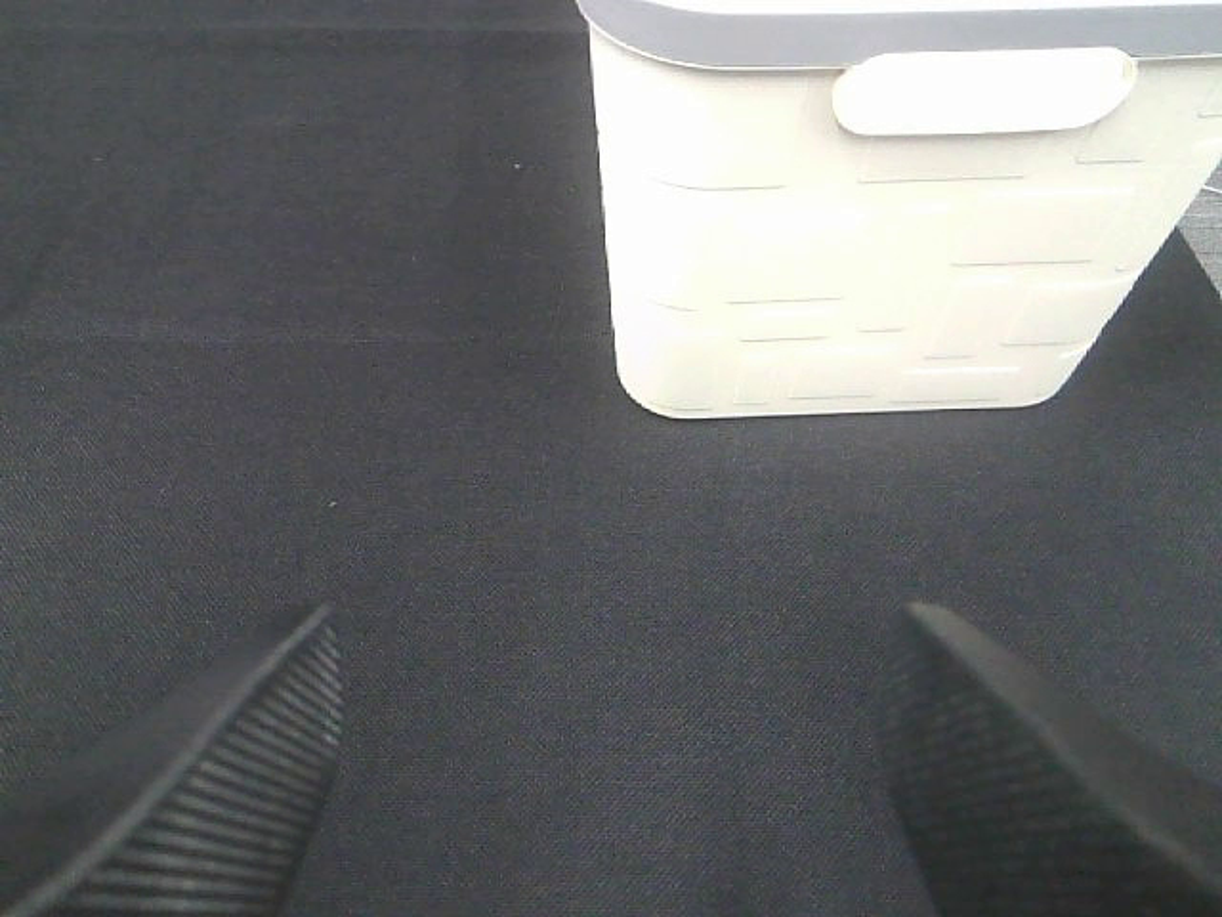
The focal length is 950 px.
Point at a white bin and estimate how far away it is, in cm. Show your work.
Pixel: (858, 249)
Opposite edges: (604, 209), (1186, 209)
Size in the image = 1186 − 604 = 582 px
Physical size ≈ 19.7 cm
Distance = focal length × physical size ÷ size in the image = 950 × 19.7 ÷ 582 = 32.2 cm
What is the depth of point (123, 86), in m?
0.58
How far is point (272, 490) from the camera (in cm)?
40.1
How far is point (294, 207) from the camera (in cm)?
51.1
